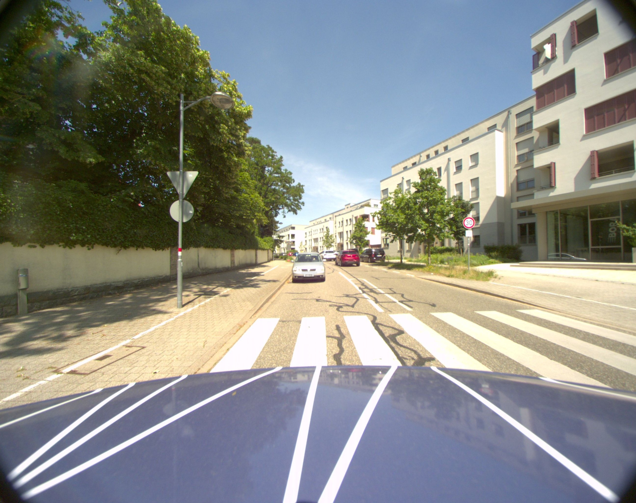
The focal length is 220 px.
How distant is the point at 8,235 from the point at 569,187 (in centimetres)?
2545

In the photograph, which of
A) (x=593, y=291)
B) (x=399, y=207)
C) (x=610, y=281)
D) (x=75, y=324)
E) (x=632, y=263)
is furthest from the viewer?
(x=399, y=207)

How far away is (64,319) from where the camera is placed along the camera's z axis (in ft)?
17.9

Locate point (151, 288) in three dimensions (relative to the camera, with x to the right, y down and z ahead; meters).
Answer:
(-6.66, 1.38, 8.85)

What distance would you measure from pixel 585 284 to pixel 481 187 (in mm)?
20150

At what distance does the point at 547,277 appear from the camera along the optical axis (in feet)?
35.0

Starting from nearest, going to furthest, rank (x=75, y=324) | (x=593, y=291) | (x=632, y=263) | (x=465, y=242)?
(x=75, y=324) < (x=593, y=291) < (x=632, y=263) < (x=465, y=242)

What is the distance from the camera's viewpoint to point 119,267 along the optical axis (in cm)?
771

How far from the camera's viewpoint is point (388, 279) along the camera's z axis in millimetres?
11934

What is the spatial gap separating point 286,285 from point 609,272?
15537mm

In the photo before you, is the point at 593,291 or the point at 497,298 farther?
the point at 593,291

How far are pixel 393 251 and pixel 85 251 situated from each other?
36.3 meters

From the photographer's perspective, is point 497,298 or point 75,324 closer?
point 75,324

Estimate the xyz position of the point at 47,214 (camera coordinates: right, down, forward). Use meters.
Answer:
(-6.86, -1.00, 5.64)

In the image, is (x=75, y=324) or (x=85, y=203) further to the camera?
(x=85, y=203)

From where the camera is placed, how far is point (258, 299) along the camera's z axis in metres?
7.46

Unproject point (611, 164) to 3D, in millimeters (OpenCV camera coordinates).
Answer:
(19574, -5966, 14984)

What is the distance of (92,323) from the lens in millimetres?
5101

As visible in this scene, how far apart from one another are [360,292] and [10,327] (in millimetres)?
9092

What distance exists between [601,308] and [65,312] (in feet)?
45.1

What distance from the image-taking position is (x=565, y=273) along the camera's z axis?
11399 mm

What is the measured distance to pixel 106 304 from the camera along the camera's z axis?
680 cm

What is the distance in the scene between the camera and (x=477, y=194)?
25747mm
